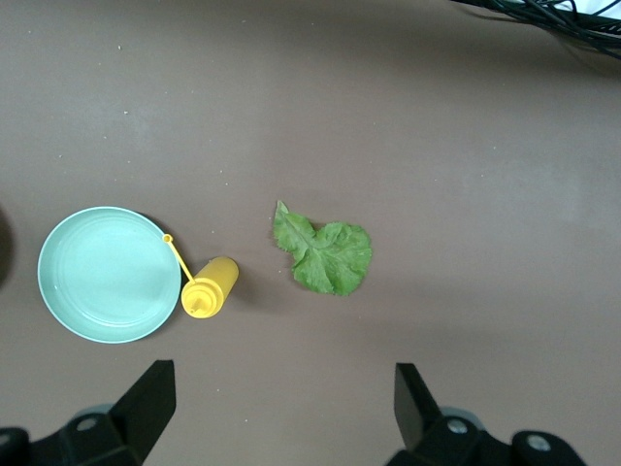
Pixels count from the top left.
Imagine someone sliding the green lettuce leaf over to the mint-green plate at (109, 271). Right or left, in the image? -> left
The mint-green plate at (109, 271) narrower than 50 cm? Write 1 for yes and 0 for no. -> 1
If the mint-green plate at (109, 271) stays put, which way does the yellow squeeze bottle go to reach it, right or left? -> left
